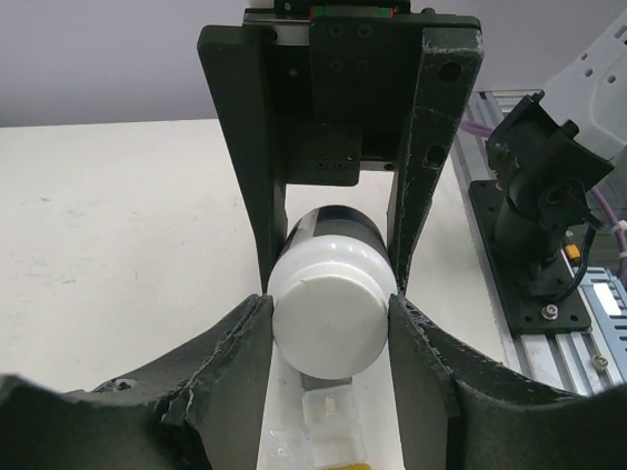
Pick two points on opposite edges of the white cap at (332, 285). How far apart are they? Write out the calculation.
Actual size ~ 5.1 cm
Opposite edges: (315, 377), (342, 236)
Size in pixels = sqrt((342 - 315)**2 + (377 - 236)**2) = 144 px
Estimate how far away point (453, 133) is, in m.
0.17
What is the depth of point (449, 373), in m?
0.08
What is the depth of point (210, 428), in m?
0.08
